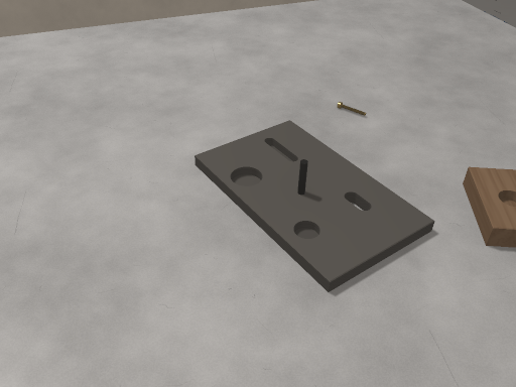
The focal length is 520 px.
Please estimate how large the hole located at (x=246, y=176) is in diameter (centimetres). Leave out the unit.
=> 2
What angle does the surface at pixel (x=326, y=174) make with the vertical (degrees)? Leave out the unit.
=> 90
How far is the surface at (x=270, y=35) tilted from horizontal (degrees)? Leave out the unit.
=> 0
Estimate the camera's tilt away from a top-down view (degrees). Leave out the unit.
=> 51
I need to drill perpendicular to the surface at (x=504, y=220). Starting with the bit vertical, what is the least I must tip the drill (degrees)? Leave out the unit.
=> 0
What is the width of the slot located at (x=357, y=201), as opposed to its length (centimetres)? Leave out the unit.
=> 1
